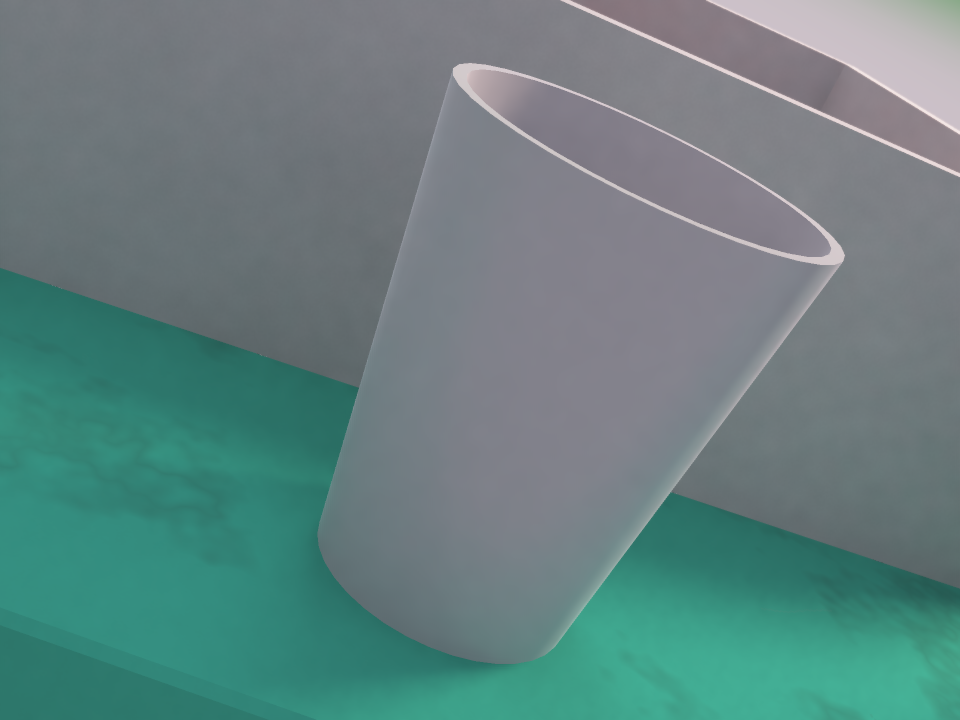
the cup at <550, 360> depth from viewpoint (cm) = 25.0
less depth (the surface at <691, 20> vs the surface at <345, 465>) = surface at <345, 465>
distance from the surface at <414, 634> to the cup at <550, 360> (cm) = 7.1
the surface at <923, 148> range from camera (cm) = 57.7
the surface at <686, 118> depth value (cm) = 36.3
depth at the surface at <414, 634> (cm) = 28.3
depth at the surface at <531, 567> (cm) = 27.3
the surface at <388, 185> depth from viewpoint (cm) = 36.0
